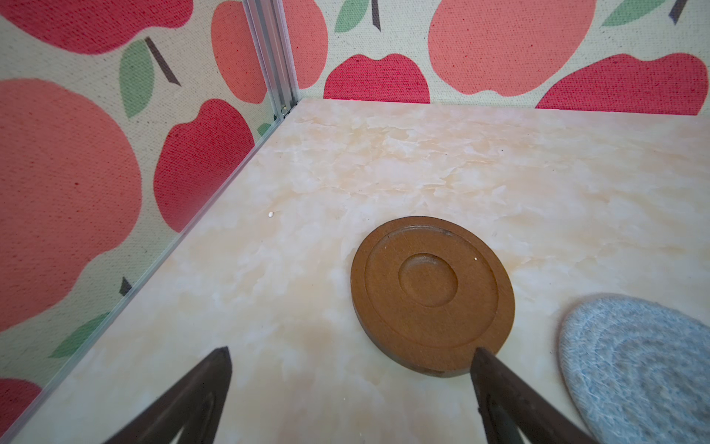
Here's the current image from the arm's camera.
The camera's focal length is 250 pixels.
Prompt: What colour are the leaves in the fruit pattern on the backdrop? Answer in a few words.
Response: Muted green

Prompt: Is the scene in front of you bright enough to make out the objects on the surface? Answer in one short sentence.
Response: Yes, the scene is well lit and the objects are easy to make out.

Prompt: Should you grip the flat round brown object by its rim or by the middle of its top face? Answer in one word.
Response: Rim

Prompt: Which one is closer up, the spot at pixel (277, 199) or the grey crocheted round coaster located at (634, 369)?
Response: The grey crocheted round coaster located at (634, 369)

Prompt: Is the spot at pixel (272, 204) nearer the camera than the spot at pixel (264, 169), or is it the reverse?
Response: The spot at pixel (272, 204)

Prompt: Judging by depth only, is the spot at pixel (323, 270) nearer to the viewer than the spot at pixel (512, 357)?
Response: No

